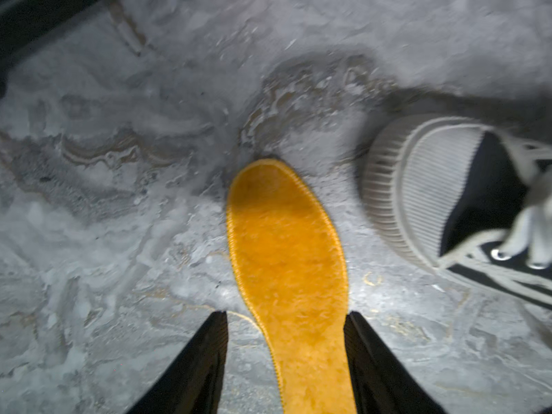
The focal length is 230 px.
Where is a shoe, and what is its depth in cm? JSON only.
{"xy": [491, 206], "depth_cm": 12.7}
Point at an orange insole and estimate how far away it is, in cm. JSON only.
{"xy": [286, 252], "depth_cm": 16.2}
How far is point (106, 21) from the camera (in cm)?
14.7
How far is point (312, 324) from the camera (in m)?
0.17
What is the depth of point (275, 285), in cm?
16.5
